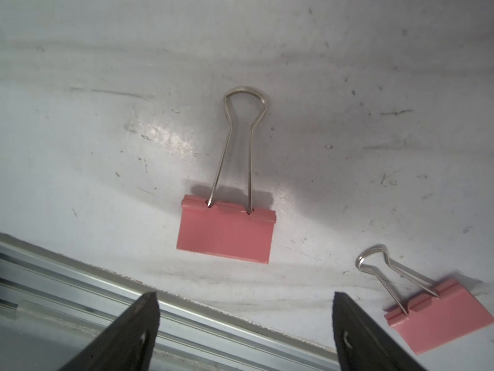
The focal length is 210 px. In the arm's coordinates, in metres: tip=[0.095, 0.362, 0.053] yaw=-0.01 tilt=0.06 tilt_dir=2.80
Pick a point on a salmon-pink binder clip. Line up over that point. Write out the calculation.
Salmon-pink binder clip: pixel (225, 236)
Going straight down, the gripper lands at: (249, 264)
Error right in the picture ≈ -0.013 m
Error up in the picture ≈ 0.016 m
Picture right, in the arm's axes = (cos(yaw), sin(yaw)) = (cos(-0.01), sin(-0.01)) = (1.000, -0.010)
Picture up, in the arm's axes = (-sin(yaw), cos(yaw)) = (0.010, 1.000)
Move = error right * picture right + error up * picture up = -0.013 * (1.000, -0.010) + 0.016 * (0.010, 1.000) = (-0.013, 0.016) m
Goal = tip + move = (0.095, 0.362) + (-0.013, 0.016) = (0.082, 0.378) m
Length of the move = sqrt((-0.013)^2 + 0.016^2) = 0.021 m
Already lined up (within 0.02 m)? 0.021 >= 0.02, so no
